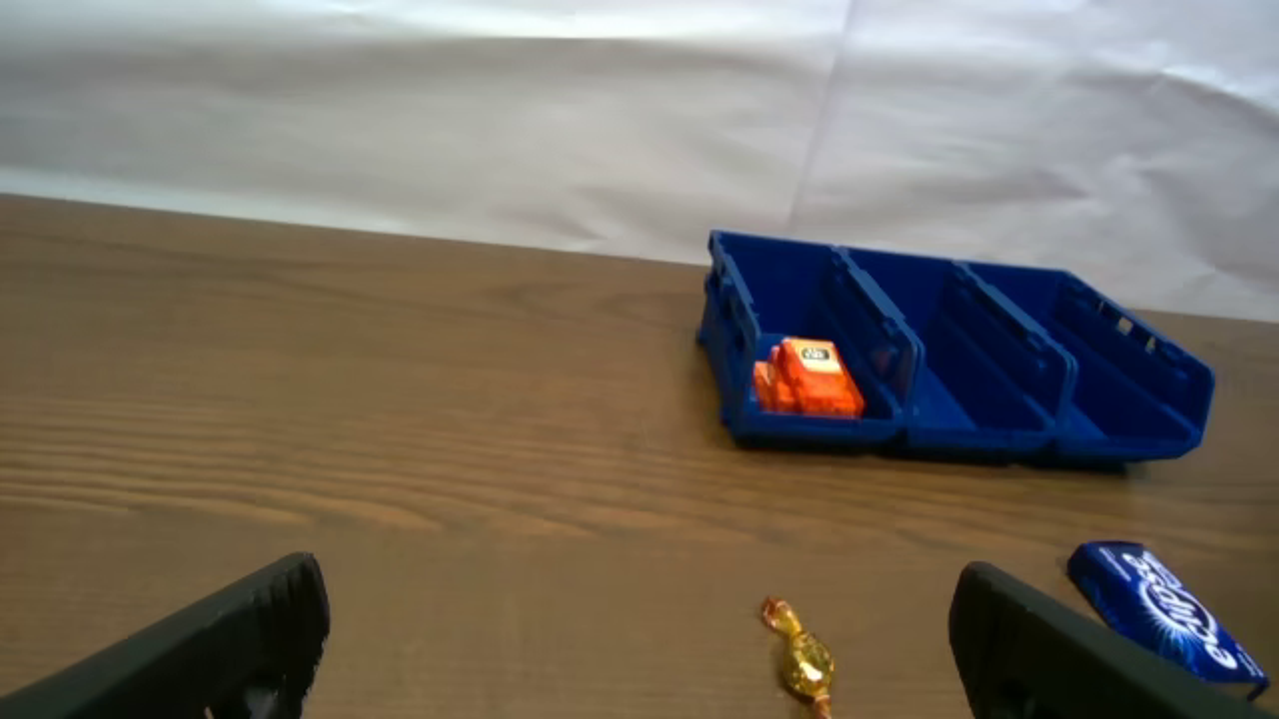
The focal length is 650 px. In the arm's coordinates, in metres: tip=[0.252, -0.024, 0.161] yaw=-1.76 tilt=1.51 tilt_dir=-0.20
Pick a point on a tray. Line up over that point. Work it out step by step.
Tray: pixel (1000, 432)
Where the gripper would land: below the picture
Error right in the picture ≈ 0.231 m
Error up in the picture ≈ 0.263 m
Picture right, in the arm's axes = (cos(yaw), sin(yaw)) = (cos(-1.76), sin(-1.76)) = (-0.188, -0.982)
Picture up, in the arm's axes = (-sin(yaw), cos(yaw)) = (0.982, -0.188)
Move = error right × picture right + error up × picture up = 0.231 × (-0.188, -0.982) + 0.263 × (0.982, -0.188) = (0.215, -0.276) m
Target = tip + move = (0.252, -0.024) + (0.215, -0.276) = (0.467, -0.300) m
Distance to move = √(0.215² + (-0.276)²) = 0.350 m
Lined up before moving (within 0.02 m)? 0.350 ≥ 0.02, so no
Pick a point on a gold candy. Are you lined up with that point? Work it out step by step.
Gold candy: pixel (804, 656)
Where the gripper would land: below the picture
Error right in the picture ≈ 0.091 m
Error up in the picture ≈ 0.110 m
Picture right, in the arm's axes = (cos(yaw), sin(yaw)) = (cos(-1.76), sin(-1.76)) = (-0.188, -0.982)
Picture up, in the arm's axes = (-sin(yaw), cos(yaw)) = (0.982, -0.188)
Move = error right × picture right + error up × picture up = 0.091 × (-0.188, -0.982) + 0.110 × (0.982, -0.188) = (0.091, -0.110) m
Target = tip + move = (0.252, -0.024) + (0.091, -0.110) = (0.343, -0.134) m
Distance to move = √(0.091² + (-0.110)²) = 0.143 m
Lined up (within 0.02 m)? 0.143 ≥ 0.02, so no
